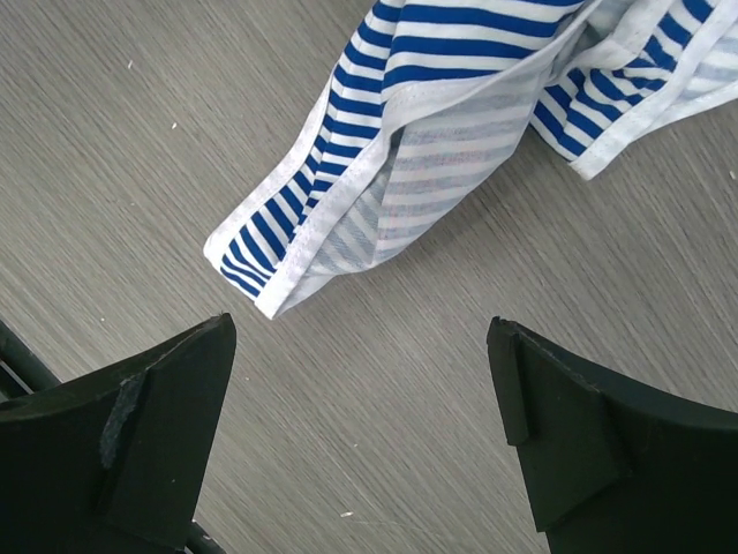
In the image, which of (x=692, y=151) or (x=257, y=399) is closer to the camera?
(x=692, y=151)

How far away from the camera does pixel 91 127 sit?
23.3 cm

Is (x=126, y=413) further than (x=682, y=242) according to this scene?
No

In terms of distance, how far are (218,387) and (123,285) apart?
159mm

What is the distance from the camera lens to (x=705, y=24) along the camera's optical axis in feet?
0.514

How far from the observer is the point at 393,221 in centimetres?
18.7

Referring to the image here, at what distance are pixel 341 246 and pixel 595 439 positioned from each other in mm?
137

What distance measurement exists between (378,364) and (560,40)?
6.90 inches

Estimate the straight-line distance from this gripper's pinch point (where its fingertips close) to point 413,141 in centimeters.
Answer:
7.5

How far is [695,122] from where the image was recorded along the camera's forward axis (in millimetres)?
197

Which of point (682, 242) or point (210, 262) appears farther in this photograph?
point (210, 262)

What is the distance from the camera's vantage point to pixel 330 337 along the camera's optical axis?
0.252 metres

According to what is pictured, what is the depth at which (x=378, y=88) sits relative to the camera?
0.591 feet

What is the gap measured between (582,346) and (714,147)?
0.359ft

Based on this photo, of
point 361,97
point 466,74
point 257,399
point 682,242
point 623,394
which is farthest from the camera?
point 257,399

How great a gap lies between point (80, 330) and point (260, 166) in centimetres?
15.6

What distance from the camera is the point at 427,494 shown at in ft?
0.904

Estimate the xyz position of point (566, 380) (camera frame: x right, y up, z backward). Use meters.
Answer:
(0.042, -0.022, -0.096)

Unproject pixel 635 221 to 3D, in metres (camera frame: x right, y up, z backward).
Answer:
(0.126, 0.026, -0.213)

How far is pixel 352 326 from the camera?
248 mm

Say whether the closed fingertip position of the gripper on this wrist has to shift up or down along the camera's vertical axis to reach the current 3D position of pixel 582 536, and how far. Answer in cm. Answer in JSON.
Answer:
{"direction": "down", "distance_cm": 3.4}

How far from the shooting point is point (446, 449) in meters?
0.264

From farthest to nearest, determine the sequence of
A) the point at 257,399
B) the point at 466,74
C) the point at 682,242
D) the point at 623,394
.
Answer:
the point at 257,399, the point at 682,242, the point at 466,74, the point at 623,394

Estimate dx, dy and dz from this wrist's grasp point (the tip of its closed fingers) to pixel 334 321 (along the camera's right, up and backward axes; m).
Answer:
(-0.017, -0.007, -0.099)

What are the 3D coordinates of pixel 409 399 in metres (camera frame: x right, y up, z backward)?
(0.022, -0.070, -0.257)

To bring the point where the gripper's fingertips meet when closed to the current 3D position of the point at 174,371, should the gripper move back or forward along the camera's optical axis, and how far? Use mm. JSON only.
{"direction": "back", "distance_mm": 44}

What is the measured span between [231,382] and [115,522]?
19.1cm
